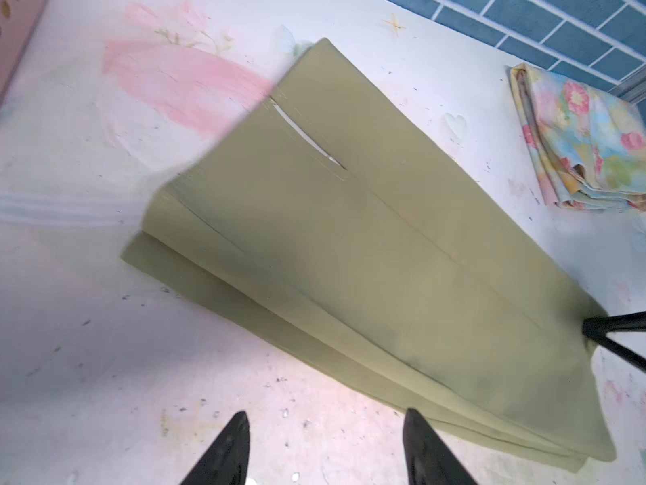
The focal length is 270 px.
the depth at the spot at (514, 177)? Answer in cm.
I'd say 34.1 cm.
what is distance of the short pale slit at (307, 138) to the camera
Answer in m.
Its depth is about 0.235 m.
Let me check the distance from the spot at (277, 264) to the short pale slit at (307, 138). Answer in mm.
I'd say 107 mm.
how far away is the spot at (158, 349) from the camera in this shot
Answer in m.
Depth: 0.161 m.
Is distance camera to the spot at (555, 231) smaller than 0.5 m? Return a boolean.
true
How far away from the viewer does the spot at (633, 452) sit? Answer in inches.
It's about 10.9 in away.
